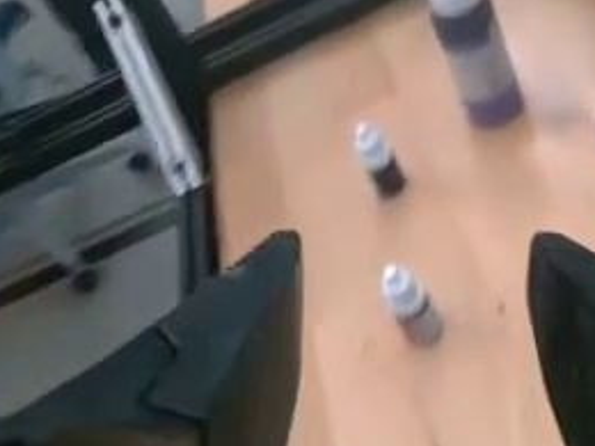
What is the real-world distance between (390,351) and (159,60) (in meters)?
0.310

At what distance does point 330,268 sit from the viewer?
0.425 m

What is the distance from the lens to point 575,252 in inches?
3.72

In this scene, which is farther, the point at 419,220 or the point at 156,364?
the point at 419,220

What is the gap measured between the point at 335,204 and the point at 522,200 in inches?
4.64

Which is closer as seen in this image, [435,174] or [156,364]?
[156,364]

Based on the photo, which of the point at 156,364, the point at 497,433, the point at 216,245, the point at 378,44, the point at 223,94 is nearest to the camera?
the point at 156,364

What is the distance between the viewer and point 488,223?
1.291 ft

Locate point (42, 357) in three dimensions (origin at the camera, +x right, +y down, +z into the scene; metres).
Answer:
(-0.604, 0.317, 1.865)

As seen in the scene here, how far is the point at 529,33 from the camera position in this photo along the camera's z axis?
47.3 centimetres

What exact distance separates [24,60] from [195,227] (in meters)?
1.490

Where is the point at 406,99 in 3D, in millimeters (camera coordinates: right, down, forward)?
(73, -83, 489)

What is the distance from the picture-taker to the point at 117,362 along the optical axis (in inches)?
2.77

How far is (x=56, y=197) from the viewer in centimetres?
228.8

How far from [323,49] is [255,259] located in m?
0.497

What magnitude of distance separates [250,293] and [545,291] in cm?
3.9

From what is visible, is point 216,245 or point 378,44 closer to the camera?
point 216,245

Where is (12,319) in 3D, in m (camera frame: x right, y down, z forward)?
(-0.735, 0.244, 2.025)

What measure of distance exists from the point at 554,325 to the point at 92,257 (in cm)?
202.4

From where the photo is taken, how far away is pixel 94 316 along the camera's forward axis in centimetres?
187.9

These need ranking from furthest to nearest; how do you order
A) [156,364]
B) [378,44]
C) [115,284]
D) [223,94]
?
[115,284] > [223,94] > [378,44] > [156,364]

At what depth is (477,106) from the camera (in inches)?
16.75

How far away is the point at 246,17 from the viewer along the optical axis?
61.7cm
